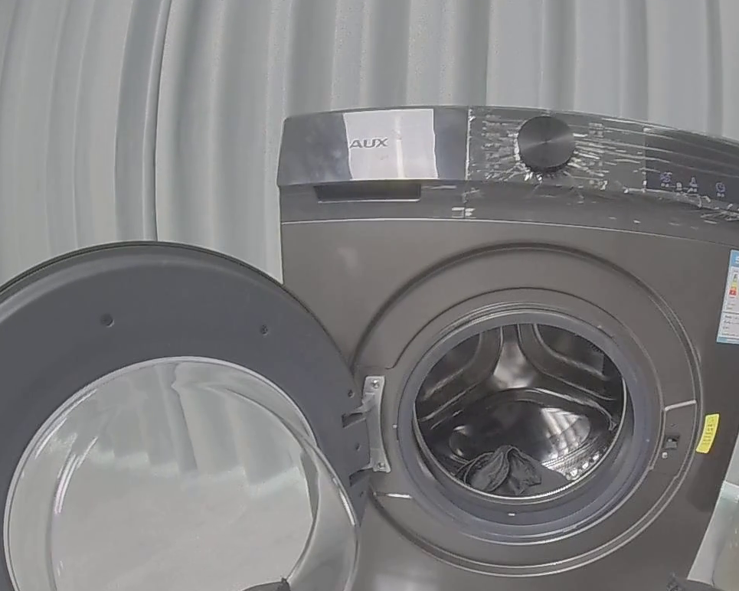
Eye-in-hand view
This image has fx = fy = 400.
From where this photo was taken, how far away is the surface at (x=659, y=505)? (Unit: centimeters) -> Roughly 38.6 cm
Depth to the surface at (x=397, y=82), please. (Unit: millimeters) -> Roughly 966 mm
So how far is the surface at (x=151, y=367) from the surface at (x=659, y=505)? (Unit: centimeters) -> Roughly 59.6 cm
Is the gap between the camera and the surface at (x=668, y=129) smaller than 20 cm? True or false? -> False
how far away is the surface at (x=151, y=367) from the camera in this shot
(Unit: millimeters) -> Roughly 289 mm
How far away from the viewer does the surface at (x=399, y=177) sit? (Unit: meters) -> Roughly 0.428 m
